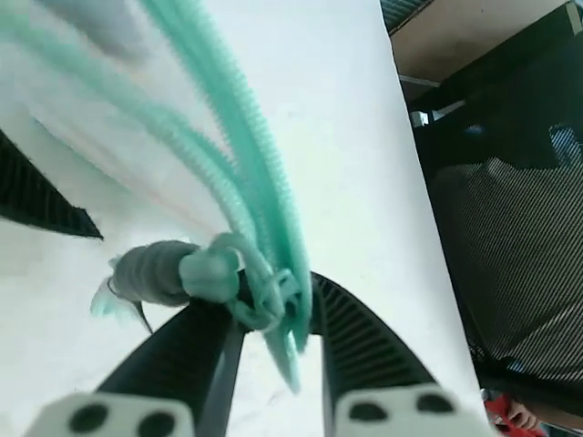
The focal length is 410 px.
What's the range from the camera to the surface at (424,268) in cm? Roughly is fine. about 43 cm
Quick one: depth of the surface at (363,181) in cm? Roughly is fine. about 39 cm
Estimate the distance from the camera to the surface at (283,31). Measure in cm. Roughly is fine. about 36 cm
I need to know if the surface at (310,373) is closer than 20 cm to the camera. no
Tell me how far it is between the surface at (271,421) and the surface at (363,181). Measure in cm. Roughly is fine. about 22 cm
I want to know how far the surface at (152,391) is from the surface at (283,31). Measure in cm. Roughly is fine. about 34 cm
